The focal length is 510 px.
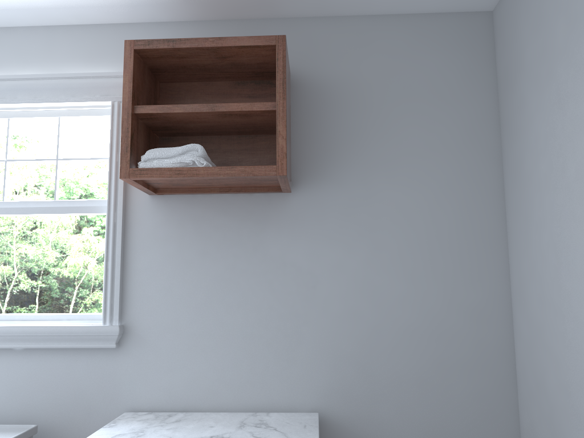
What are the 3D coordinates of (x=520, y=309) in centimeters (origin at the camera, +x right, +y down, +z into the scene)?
(94, 37, 208)

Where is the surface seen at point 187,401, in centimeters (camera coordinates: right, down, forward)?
(-45, 78, 217)

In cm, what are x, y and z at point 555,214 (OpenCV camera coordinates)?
(92, -1, 176)

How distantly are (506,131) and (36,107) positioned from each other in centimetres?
216

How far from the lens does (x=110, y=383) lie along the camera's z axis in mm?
2198

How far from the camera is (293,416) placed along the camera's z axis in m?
2.08

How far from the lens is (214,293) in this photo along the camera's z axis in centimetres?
223

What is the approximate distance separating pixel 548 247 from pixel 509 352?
1.84 ft

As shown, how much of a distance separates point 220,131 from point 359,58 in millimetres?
726

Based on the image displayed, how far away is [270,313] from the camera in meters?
2.21

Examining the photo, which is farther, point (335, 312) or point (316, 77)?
point (316, 77)

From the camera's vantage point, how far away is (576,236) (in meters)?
1.62

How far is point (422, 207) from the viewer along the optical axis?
224 centimetres

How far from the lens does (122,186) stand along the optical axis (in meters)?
2.29

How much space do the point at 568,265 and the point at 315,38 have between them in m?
1.46

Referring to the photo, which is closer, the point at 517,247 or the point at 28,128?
the point at 517,247

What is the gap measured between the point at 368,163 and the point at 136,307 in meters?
1.22

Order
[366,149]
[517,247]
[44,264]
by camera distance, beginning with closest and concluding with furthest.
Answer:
[517,247] → [366,149] → [44,264]

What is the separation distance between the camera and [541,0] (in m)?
1.84

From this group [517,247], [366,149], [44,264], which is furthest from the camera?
[44,264]

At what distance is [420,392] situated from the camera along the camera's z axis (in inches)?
84.0

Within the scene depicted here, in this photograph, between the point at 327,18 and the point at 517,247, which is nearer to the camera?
the point at 517,247

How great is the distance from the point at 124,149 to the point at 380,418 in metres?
1.52
